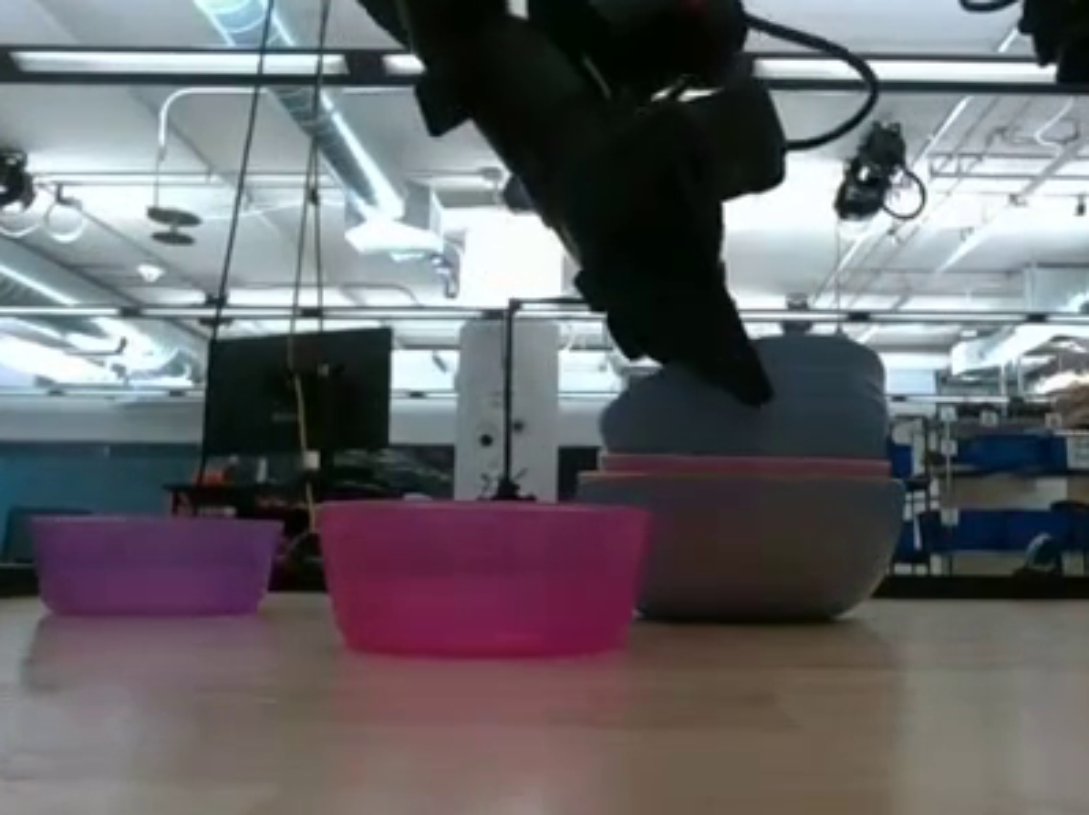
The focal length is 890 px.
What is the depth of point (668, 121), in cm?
31.6
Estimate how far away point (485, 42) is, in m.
0.40
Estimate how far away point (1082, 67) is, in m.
0.37
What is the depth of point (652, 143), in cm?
31.6
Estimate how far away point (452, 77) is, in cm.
41.0
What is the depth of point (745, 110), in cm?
38.7
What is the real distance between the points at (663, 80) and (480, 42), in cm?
8.8
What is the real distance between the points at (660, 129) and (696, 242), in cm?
6.0
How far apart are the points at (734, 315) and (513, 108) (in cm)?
13.9
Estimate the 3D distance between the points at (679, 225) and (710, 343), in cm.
5.0
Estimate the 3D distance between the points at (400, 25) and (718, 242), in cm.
20.6
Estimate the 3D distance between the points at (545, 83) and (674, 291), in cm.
11.3
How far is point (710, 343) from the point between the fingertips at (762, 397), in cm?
3.8
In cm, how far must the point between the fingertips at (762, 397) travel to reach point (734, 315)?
4.1
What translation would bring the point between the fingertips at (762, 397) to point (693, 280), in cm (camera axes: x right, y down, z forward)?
-3.1, -4.8, -1.6
